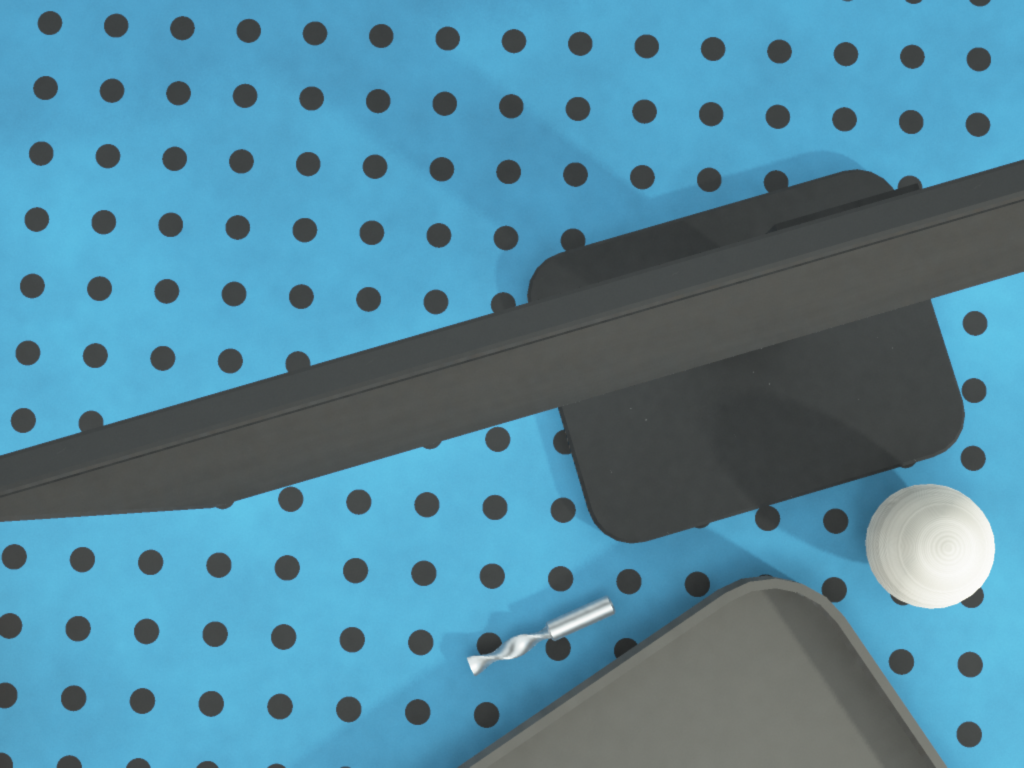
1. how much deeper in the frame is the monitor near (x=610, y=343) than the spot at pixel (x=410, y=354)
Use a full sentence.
Compared with the spot at pixel (x=410, y=354), the monitor near (x=610, y=343) is farther from the lens by 7.2 centimeters.
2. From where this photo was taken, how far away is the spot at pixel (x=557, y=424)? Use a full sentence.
The camera is separated from the spot at pixel (x=557, y=424) by 78.0 centimeters.
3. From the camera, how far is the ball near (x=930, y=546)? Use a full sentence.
From the lens, the ball near (x=930, y=546) is about 71.0 centimeters away.
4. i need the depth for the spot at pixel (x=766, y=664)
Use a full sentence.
The scene depth at the spot at pixel (x=766, y=664) is 76.7 centimeters.
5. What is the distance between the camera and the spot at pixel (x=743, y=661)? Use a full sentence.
The spot at pixel (x=743, y=661) has a depth from the camera of 76.7 centimeters.
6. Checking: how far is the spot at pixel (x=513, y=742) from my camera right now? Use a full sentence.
The spot at pixel (x=513, y=742) lies at roughly 74.1 centimeters from the camera.
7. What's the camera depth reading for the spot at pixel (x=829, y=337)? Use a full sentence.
From the viewpoint of this photo, the spot at pixel (x=829, y=337) is 77.4 centimeters away.
